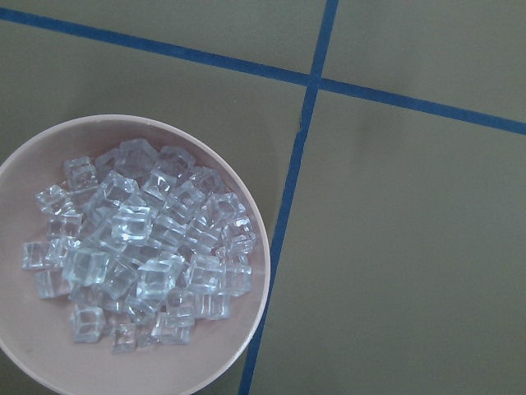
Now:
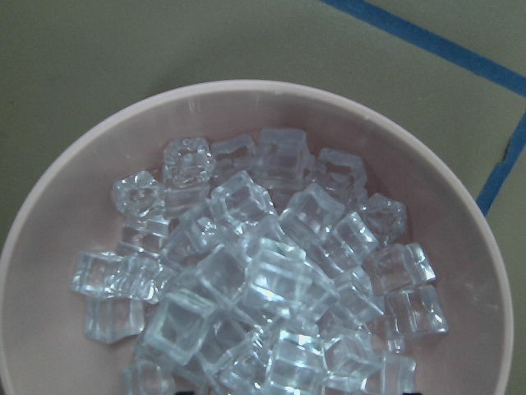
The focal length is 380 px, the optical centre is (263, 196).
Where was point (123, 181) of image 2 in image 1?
[41, 193]
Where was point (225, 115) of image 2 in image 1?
[86, 139]
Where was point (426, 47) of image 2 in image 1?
[229, 68]
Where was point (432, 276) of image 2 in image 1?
[243, 209]
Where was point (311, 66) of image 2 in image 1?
[159, 96]
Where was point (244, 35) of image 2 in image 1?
[111, 86]
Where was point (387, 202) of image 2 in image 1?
[210, 170]
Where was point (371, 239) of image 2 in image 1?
[201, 195]
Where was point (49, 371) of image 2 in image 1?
[15, 318]
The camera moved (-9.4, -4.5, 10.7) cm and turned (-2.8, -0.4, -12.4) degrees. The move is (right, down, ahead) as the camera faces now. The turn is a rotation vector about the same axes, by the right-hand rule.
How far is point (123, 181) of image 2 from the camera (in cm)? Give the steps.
Match in image 1: (41, 193)
Lens distortion: small
Without the rotation = (41, 193) rotated by (2.8, 0.4, 12.4) degrees = (51, 127)
Shift in x = 51 - 123 = -72 px
Pixels from centre = 51 - 263 = -212 px
Depth = (focal length * move right - pixels from centre * move ahead) / shift = (380 * (-9.4) - (-212) * 10.7) / (-72) = (-3572 - (-2268.4)) / (-72) = -1303.6 / (-72) = 18.1 cm
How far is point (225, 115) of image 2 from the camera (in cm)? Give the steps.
Match in image 1: (86, 139)
Lens distortion: small
Without the rotation = (86, 139) rotated by (2.8, 0.4, 12.4) degrees = (106, 83)
Shift in x = 106 - 225 = -119 px
Pixels from centre = 106 - 263 = -157 px
Depth = (focal length * move right - pixels from centre * move ahead) / shift = (380 * (-9.4) - (-157) * 10.7) / (-119) = (-3572 - (-1679.9)) / (-119) = -1892.1 / (-119) = 15.9 cm
